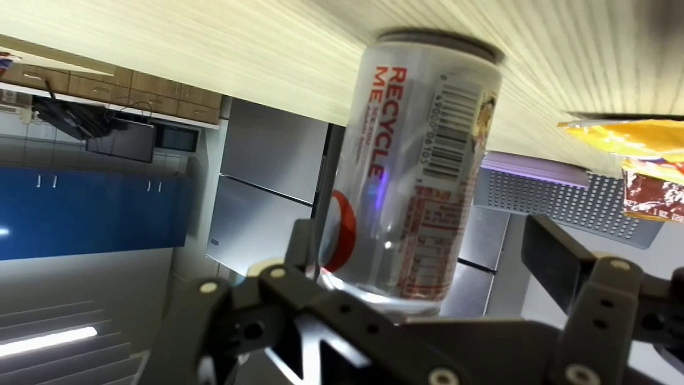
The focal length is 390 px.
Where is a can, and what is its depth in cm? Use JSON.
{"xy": [428, 81], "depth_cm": 12.7}
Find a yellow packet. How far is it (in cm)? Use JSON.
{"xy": [647, 139], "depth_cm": 19.4}
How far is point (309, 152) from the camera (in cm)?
223.4
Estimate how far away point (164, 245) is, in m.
4.793
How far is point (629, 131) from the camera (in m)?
0.200
